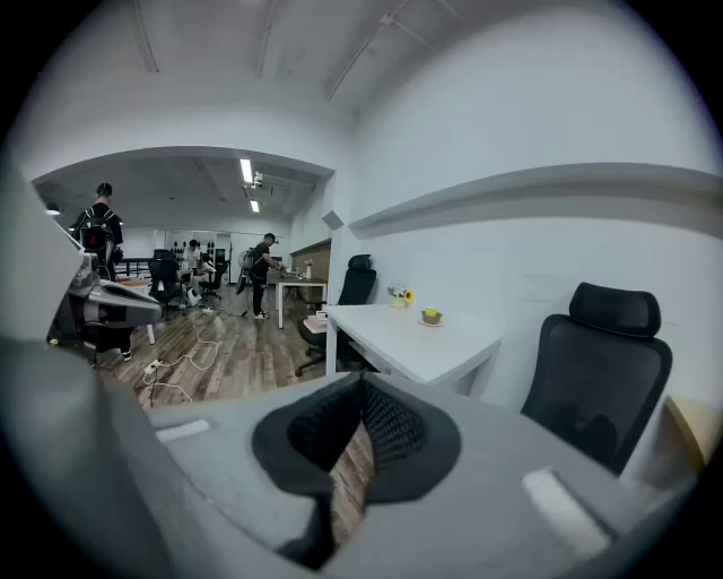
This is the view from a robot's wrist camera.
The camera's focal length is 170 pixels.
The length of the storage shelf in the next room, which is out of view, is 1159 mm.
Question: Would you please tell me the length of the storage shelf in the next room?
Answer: The storage shelf in the next room is 1159 mm long.

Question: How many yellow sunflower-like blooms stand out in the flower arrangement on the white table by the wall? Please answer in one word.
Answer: One

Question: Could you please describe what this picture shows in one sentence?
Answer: A wide, round-edged view shows a white-walled office with wooden flooring, white tables, black mesh chairs and a few people in the background, with dark gripper-like parts in the foreground.

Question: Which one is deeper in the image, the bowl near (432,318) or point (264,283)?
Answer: Point (264,283)

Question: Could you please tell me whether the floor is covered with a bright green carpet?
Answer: No, the floor has a wood-plank look.

